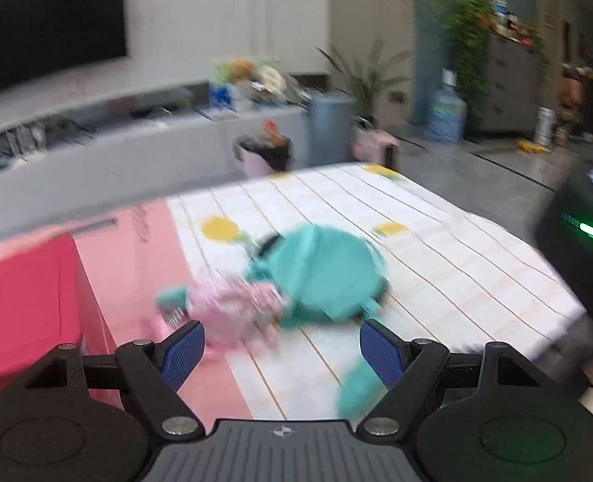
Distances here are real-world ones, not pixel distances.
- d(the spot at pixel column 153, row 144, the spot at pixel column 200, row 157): 24 centimetres
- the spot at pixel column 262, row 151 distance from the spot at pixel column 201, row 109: 61 centimetres
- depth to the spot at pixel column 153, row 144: 144 centimetres
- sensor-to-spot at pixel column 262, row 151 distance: 135 centimetres
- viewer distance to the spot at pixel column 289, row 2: 160 centimetres
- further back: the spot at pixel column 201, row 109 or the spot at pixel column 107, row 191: the spot at pixel column 201, row 109
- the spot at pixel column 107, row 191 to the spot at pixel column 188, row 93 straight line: 66 centimetres
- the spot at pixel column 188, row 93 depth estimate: 164 centimetres
